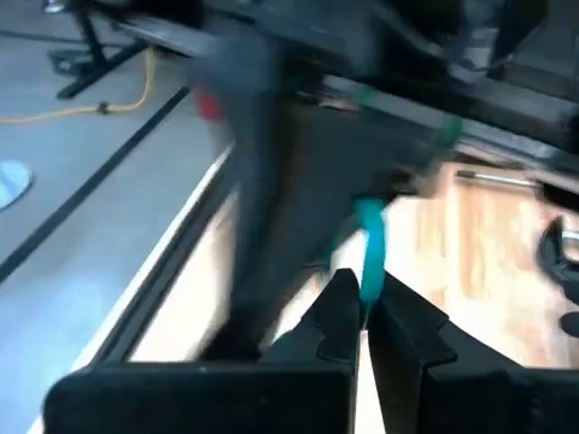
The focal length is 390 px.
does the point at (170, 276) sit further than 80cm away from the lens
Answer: Nope
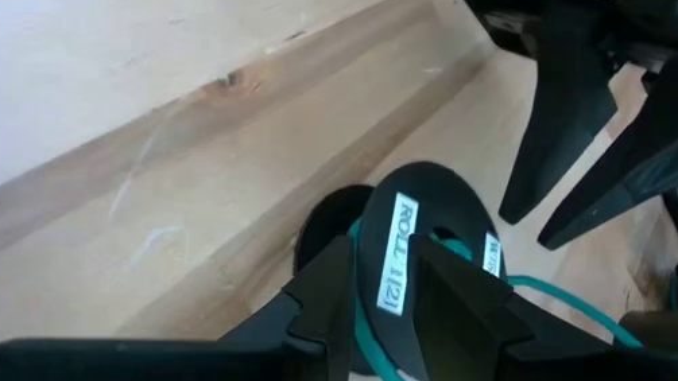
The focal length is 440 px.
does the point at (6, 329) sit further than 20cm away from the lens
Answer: Nope
